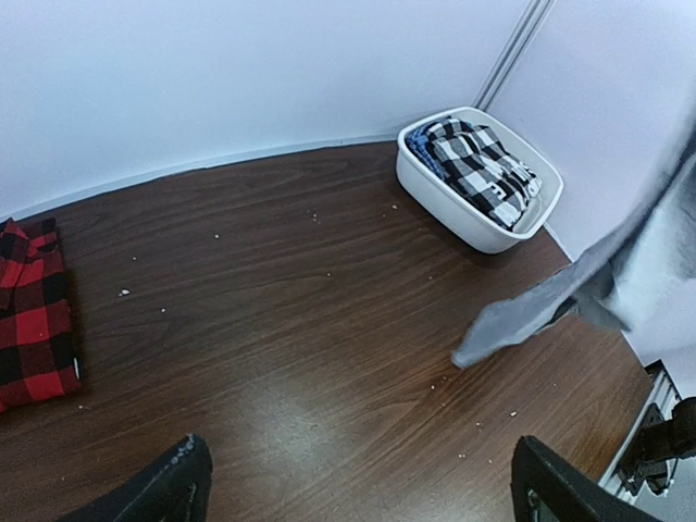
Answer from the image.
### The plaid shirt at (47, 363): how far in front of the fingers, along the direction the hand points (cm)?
13.9 cm

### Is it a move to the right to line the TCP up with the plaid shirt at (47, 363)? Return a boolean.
False

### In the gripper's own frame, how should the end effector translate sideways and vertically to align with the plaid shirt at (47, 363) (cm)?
Left 31.1 cm / down 10.6 cm

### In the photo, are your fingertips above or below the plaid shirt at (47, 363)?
Below

